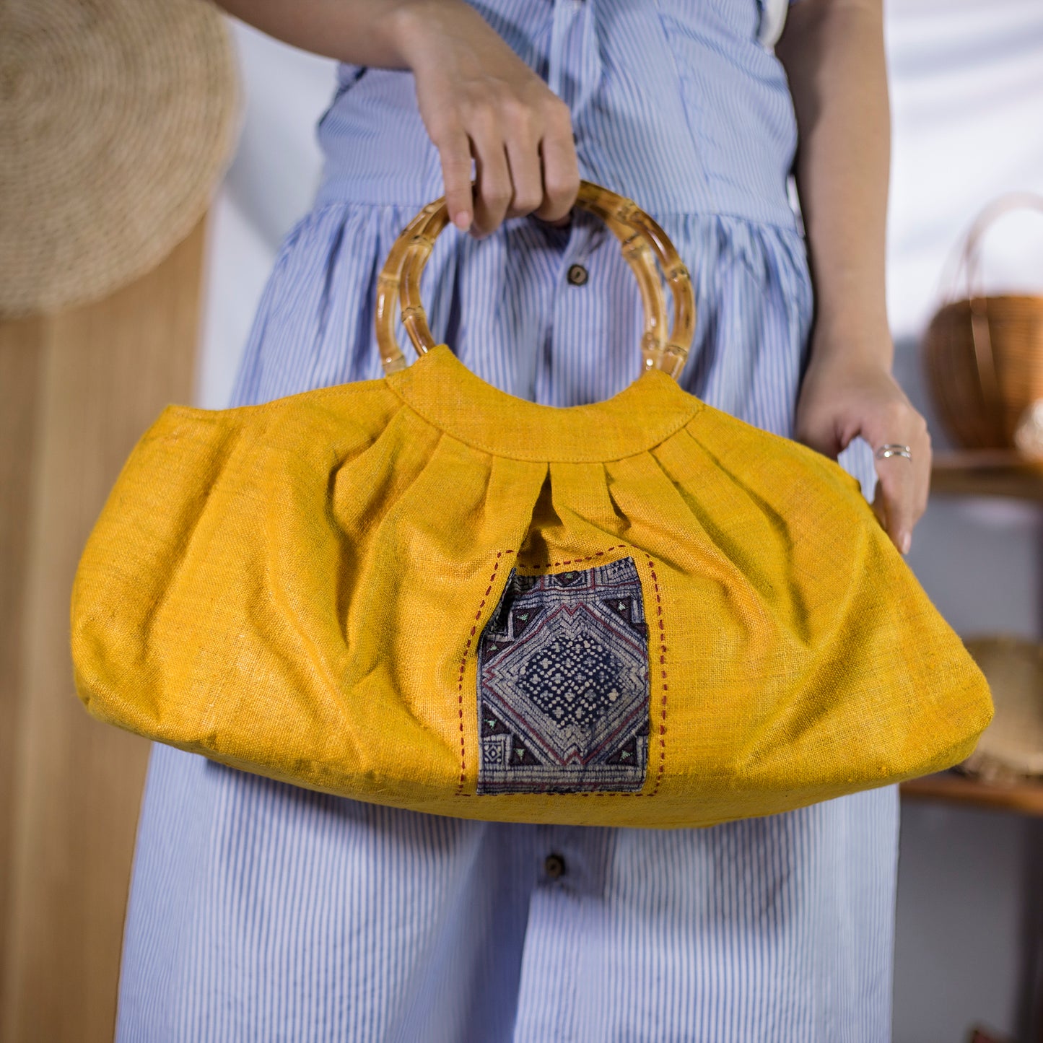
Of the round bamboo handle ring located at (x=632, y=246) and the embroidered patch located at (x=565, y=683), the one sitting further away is the round bamboo handle ring.
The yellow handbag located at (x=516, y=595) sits 0.581 metres from the camera.
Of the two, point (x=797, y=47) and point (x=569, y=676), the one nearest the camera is point (x=569, y=676).
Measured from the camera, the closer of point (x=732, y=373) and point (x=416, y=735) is point (x=416, y=735).
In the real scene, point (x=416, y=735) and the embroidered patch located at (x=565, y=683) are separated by 0.065 metres, point to point.
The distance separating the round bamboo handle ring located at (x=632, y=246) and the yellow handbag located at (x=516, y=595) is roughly 0.202 metres.
